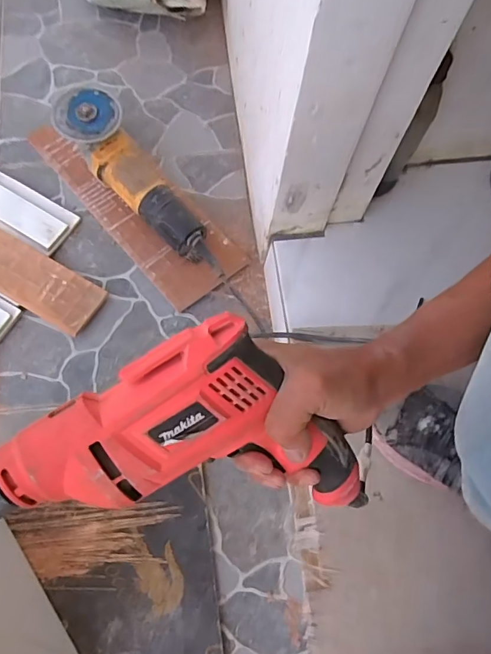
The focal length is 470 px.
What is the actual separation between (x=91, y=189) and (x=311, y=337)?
41.8 cm

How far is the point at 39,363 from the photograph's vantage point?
63.2 centimetres

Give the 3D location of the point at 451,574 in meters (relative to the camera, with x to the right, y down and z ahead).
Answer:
(0.220, 0.267, 0.491)

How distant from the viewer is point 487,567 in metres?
0.498

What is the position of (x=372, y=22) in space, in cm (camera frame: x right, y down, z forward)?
(9.6, -23.1, 39.8)

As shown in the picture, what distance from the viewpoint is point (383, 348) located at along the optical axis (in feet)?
1.044

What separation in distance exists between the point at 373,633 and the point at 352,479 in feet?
0.800

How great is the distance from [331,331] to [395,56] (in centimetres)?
28.2

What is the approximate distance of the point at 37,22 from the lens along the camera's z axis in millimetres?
876

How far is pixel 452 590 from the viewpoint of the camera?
485mm

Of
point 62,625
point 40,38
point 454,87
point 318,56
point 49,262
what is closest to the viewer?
point 318,56

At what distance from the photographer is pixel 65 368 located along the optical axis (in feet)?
2.072

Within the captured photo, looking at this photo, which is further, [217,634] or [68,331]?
[68,331]

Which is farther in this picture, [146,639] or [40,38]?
[40,38]

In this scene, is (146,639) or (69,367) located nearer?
(146,639)

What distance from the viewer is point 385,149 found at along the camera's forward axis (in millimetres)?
547

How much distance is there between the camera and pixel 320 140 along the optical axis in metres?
0.496

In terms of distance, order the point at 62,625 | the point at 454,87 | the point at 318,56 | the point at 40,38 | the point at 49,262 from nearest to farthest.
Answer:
the point at 318,56 < the point at 62,625 < the point at 454,87 < the point at 49,262 < the point at 40,38

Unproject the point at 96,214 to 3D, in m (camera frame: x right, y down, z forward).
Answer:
(-0.228, -0.166, 0.728)

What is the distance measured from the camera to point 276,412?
0.279 meters

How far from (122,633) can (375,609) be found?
286 millimetres

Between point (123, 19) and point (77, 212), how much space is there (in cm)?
40.2

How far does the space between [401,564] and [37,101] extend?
0.880 m
